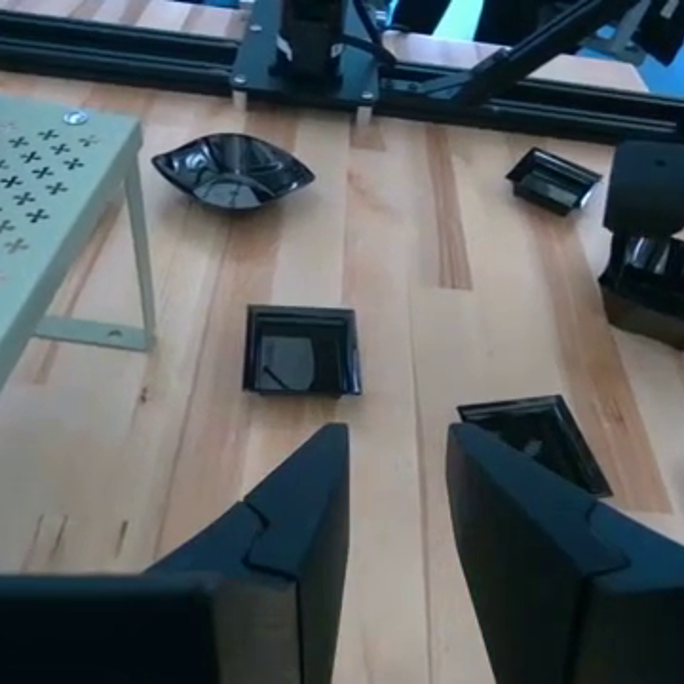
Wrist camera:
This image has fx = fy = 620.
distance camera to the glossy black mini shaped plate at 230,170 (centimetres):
42.9
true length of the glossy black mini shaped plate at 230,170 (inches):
4.1
